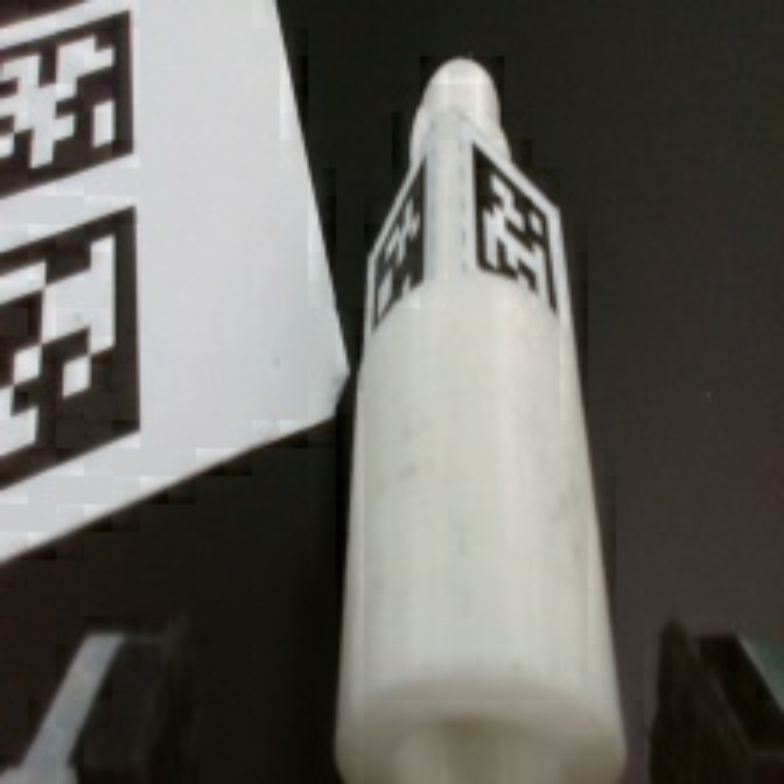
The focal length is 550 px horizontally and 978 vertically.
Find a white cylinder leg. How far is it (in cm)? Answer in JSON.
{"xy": [474, 491], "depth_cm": 7.6}
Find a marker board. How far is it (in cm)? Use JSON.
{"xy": [141, 316], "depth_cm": 14.5}
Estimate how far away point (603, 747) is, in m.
0.07
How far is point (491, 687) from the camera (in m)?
0.07
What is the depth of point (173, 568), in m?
0.12
